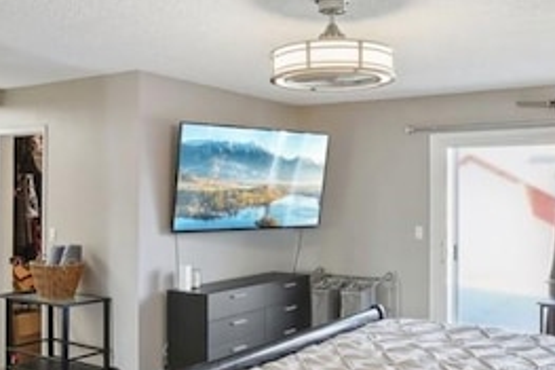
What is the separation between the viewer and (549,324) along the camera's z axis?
184 inches

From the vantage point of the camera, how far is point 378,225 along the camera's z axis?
5.84m

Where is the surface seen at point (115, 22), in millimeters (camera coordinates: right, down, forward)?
(-847, -856, 3439)

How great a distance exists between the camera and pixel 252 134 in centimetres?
527

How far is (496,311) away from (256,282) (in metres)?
2.11

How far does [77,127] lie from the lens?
5088 mm

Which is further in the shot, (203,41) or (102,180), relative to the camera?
(102,180)

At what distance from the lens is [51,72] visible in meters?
4.86

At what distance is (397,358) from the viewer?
300 cm

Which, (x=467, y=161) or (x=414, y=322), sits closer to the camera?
(x=414, y=322)

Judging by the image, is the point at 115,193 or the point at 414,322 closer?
the point at 414,322

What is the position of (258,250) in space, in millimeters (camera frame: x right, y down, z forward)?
(-158, 602, 5836)

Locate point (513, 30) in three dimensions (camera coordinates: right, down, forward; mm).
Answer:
(1305, -845, 3419)

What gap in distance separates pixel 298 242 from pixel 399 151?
4.46 feet

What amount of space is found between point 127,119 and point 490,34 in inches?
104

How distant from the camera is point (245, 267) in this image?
18.7 feet

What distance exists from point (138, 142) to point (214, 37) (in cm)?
133

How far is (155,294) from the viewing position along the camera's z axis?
15.8 feet

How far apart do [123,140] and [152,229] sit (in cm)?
69

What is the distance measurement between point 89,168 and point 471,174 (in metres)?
3.20

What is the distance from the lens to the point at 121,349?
15.6ft
